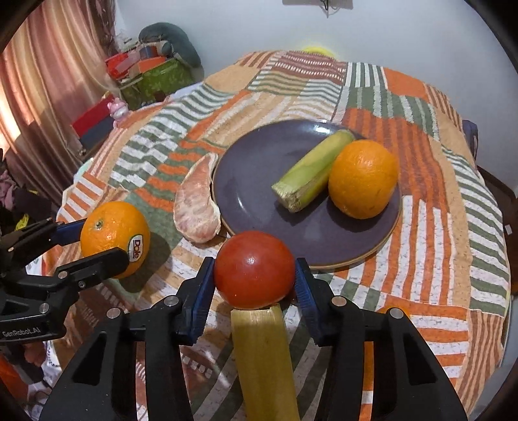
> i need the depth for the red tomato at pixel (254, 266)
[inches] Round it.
Close to 4 inches.
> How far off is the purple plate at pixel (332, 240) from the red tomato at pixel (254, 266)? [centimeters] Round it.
It comes to 9 centimeters.
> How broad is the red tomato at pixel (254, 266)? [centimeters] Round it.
roughly 4 centimeters
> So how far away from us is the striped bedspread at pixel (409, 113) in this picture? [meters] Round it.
Around 0.25 meters.
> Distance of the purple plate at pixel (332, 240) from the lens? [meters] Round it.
Somewhere near 0.16 meters.
